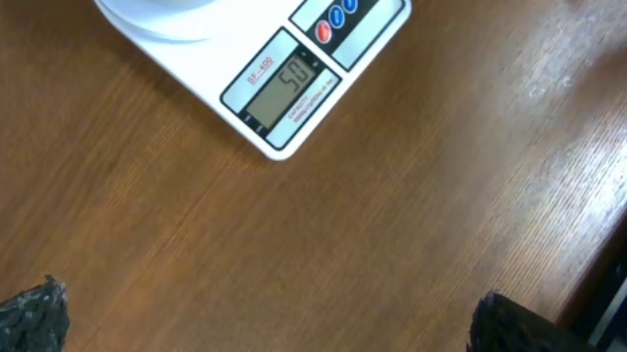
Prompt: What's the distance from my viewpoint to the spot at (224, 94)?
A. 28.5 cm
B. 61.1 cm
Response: A

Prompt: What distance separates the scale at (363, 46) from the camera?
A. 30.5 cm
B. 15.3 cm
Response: A

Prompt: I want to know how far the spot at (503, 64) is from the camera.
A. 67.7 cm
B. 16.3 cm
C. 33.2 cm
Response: C

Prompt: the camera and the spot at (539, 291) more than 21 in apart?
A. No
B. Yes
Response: A

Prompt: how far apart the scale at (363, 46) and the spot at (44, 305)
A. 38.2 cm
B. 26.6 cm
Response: B

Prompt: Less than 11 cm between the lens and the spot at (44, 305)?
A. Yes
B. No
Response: A

